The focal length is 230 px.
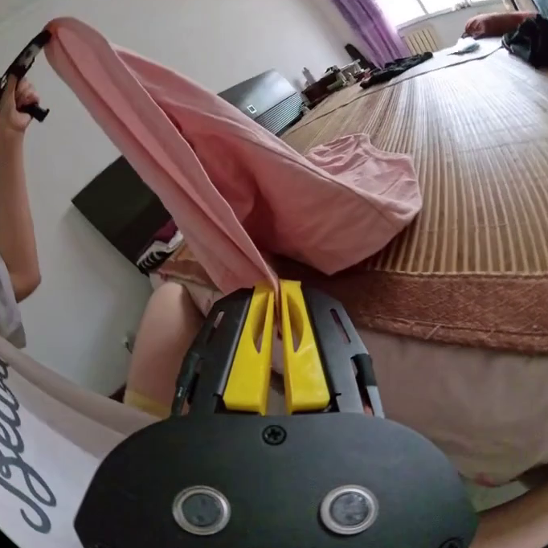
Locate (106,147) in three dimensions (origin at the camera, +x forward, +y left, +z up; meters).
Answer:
(1.530, 1.549, 1.115)

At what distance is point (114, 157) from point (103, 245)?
0.81 meters

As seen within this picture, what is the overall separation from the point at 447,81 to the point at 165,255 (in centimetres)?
174.7

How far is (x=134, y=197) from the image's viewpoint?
5.512 ft

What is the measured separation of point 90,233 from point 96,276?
379 mm

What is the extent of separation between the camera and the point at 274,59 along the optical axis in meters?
2.53

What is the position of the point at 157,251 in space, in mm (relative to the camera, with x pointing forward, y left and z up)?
(1282, 711, 125)

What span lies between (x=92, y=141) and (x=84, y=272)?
1184mm

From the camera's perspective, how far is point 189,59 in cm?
181.9

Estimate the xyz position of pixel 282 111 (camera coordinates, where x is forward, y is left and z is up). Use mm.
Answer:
(2525, -106, 2141)

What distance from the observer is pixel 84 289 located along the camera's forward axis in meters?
1.57

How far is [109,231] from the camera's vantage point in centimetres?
159.7

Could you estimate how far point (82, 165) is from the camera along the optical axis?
142.3cm

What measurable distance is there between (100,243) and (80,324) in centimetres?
74.6

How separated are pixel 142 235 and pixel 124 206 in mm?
303

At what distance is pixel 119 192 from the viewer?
5.256 feet

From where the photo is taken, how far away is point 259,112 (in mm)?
2330

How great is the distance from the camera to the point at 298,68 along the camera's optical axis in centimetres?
282.7
